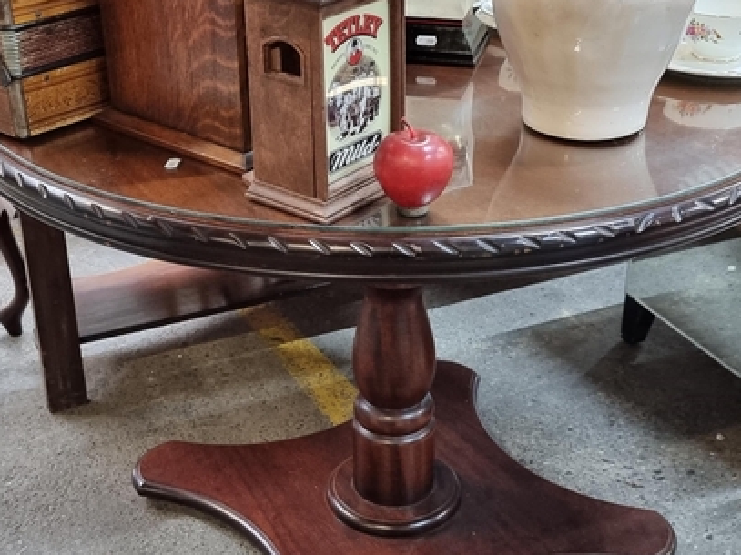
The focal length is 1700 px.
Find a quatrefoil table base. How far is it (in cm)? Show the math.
Location: (412, 535)
Opposite edges: (142, 492), (656, 514)
Size in the image = √((656 - 142)² + (514 - 492)²) = 514 px
Real size ≈ 71.1 cm
Depth = focal length · real size / size in the image = 1700 · 71.1 / 514 = 235.2 cm
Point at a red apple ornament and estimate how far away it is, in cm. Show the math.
Location: (414, 168)
Opposite edges: (410, 215), (416, 130)
Size in the image = √((416 - 410)² + (215 - 130)²) = 85 px
Real size ≈ 9.2 cm
Depth = focal length · real size / size in the image = 1700 · 9.2 / 85 = 184.0 cm
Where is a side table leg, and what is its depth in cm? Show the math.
Location: (55, 315)
Opposite edges: (39, 221), (68, 408)
Size in the image = √((68 - 39)² + (408 - 221)²) = 189 px
Real size ≈ 29.7 cm
Depth = focal length · real size / size in the image = 1700 · 29.7 / 189 = 267.1 cm
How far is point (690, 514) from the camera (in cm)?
248.4
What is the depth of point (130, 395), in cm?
280.6
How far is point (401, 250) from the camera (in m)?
1.812
